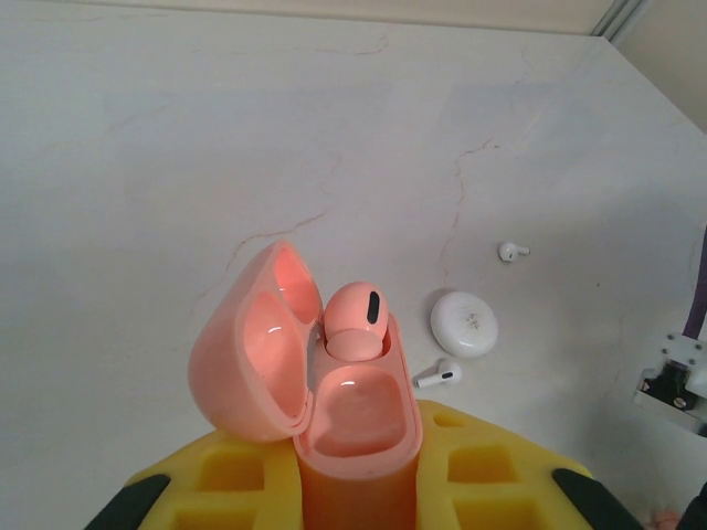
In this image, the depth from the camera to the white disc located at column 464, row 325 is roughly 29.7 cm.
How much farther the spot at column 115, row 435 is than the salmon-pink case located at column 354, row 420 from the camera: 14.5 cm.
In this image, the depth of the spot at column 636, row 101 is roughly 62.9 cm.
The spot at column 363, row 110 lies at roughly 43.1 cm from the camera.
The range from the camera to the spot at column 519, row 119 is 50.6 cm.
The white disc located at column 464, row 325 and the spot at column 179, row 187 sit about 22.8 cm from each other.
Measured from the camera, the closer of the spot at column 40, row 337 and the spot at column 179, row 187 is the spot at column 40, row 337.
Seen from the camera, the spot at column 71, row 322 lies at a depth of 24.7 cm.
